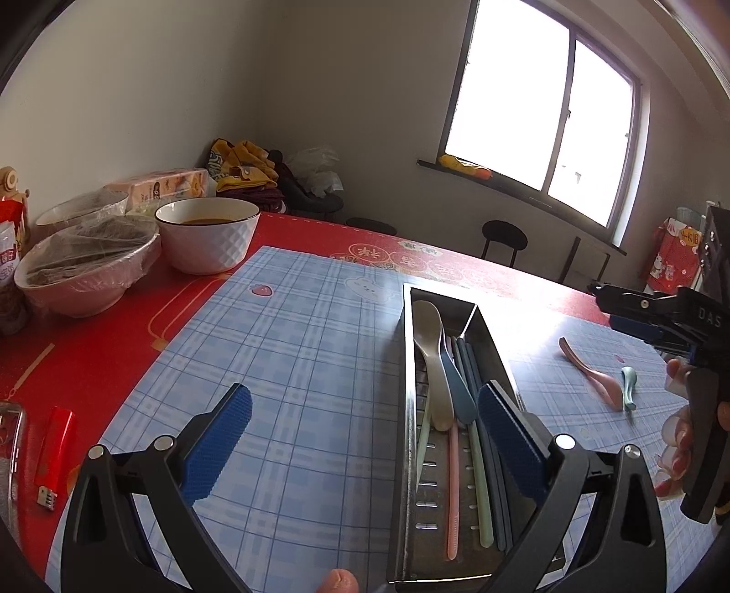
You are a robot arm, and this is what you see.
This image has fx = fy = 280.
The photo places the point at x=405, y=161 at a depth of 45.3 in.
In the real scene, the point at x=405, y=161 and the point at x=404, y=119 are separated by 8.1 in, point to point.
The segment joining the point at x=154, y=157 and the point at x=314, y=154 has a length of 24.0 in.
